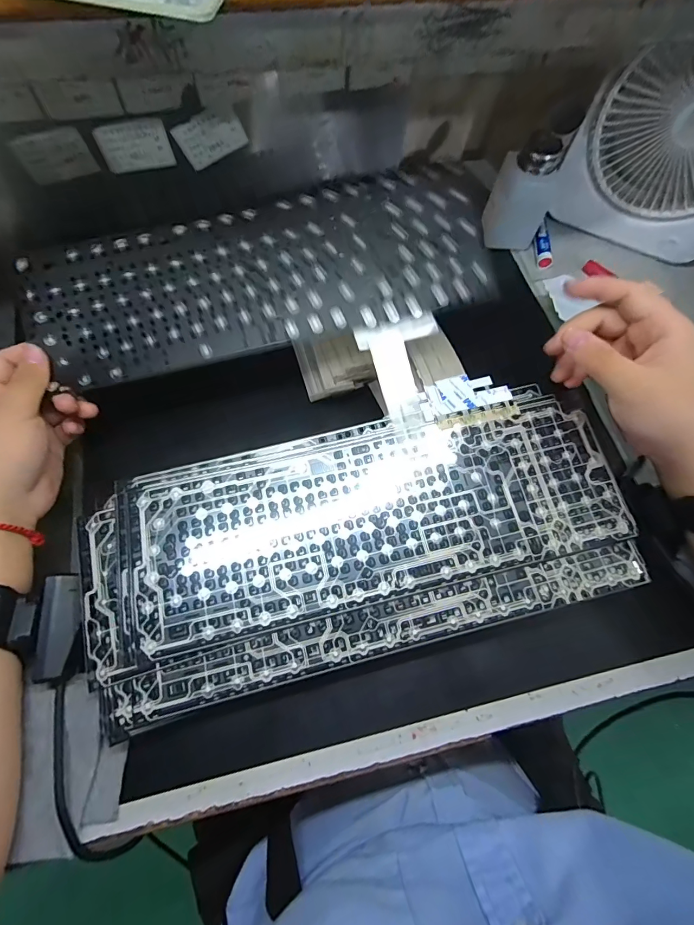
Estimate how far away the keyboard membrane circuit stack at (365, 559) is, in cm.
29.7
